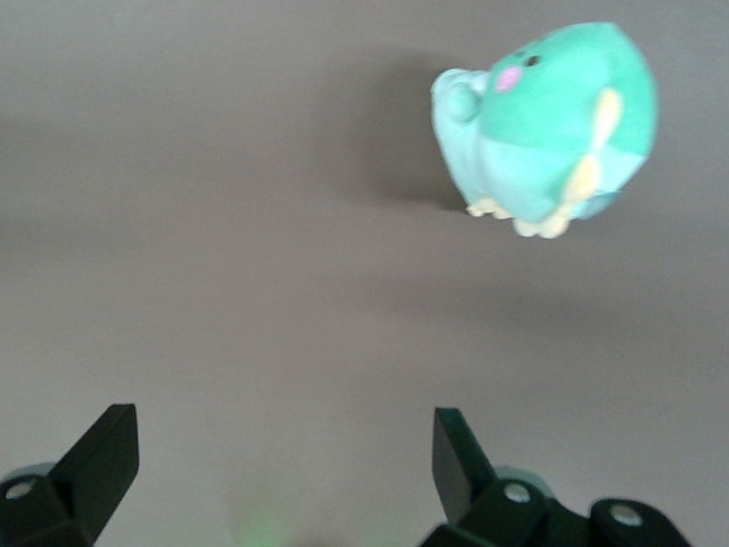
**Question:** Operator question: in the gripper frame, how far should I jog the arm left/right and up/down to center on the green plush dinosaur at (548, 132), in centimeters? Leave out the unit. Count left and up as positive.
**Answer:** -14.4, 10.5

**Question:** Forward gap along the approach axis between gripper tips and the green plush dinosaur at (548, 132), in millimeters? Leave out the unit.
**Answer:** 143

